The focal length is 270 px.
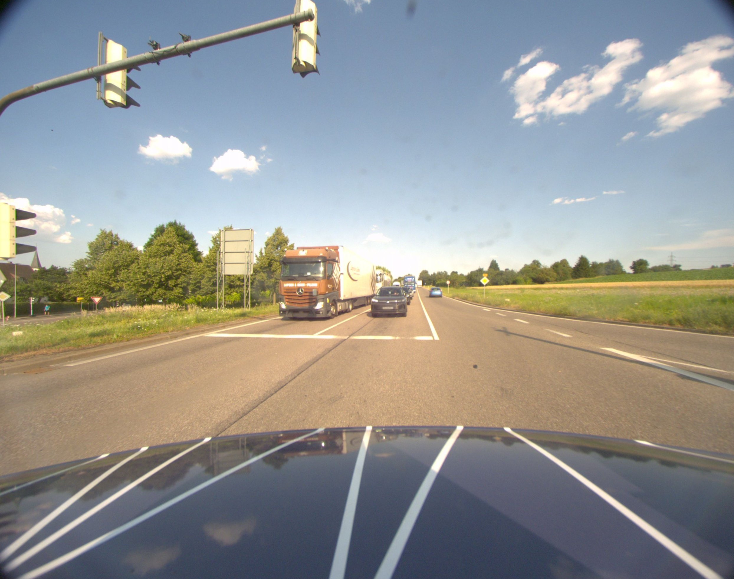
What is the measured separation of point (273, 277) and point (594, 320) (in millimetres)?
31833

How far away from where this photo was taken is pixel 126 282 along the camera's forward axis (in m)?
27.4

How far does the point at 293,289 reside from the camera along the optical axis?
1272 cm

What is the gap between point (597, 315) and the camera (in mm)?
11306

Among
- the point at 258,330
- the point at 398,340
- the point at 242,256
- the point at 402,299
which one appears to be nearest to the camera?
the point at 398,340

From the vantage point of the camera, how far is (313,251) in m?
13.4

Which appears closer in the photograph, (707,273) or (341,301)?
(341,301)

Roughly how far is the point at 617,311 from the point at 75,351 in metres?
18.1

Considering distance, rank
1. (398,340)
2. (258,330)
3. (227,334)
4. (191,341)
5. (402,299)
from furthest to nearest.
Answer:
1. (402,299)
2. (258,330)
3. (227,334)
4. (191,341)
5. (398,340)

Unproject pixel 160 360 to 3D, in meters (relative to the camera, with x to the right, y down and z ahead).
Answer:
(-5.13, 1.76, 6.67)

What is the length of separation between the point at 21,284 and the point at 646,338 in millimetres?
72761

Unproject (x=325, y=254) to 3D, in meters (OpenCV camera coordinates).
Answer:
(-2.03, -1.68, 13.09)

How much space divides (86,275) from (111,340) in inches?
1373

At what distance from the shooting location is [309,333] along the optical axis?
32.8ft

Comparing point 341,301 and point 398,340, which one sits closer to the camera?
point 398,340

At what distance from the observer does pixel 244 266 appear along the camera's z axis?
1609cm

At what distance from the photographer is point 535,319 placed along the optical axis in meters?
12.9

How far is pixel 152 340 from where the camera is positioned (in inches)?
336

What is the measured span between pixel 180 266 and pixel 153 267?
2.42 meters

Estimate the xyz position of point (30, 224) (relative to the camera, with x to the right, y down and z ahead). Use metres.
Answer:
(-7.31, -1.42, 5.90)

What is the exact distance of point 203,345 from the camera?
27.3 feet

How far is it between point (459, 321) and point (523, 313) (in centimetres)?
506

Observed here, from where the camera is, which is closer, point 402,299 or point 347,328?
point 347,328
